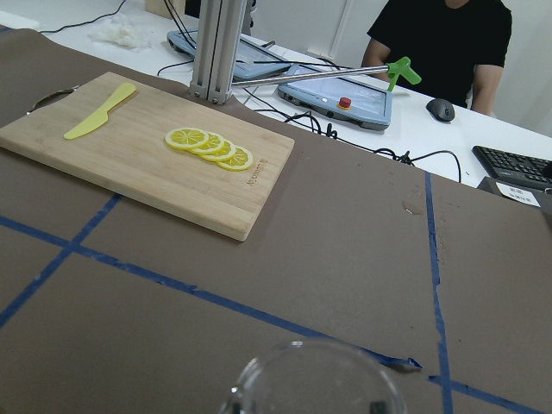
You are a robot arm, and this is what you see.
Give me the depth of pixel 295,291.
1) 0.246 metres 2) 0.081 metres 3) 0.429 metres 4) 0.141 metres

3

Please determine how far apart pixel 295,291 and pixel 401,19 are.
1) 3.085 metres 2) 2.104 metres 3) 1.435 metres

3

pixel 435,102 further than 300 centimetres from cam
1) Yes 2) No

2

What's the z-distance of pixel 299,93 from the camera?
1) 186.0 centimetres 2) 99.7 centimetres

2

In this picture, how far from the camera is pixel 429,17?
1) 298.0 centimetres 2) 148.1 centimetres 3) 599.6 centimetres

2

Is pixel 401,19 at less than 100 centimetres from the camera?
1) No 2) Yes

1

